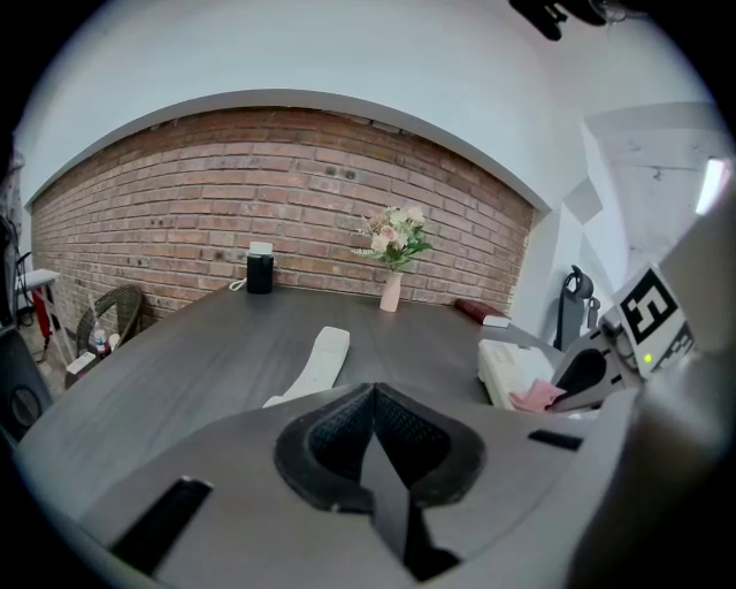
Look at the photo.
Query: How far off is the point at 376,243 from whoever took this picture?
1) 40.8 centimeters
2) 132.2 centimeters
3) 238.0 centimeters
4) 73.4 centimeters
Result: 1
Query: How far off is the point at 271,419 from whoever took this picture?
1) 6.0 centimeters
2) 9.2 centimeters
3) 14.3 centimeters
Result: 1
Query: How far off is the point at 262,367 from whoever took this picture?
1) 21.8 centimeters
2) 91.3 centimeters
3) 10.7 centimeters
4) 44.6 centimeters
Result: 1
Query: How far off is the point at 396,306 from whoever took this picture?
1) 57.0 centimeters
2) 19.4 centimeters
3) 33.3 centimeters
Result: 1
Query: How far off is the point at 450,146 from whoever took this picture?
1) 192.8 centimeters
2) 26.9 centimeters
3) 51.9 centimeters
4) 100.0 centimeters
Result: 3
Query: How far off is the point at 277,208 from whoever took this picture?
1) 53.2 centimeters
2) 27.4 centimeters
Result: 1
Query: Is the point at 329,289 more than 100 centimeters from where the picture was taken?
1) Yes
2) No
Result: 2
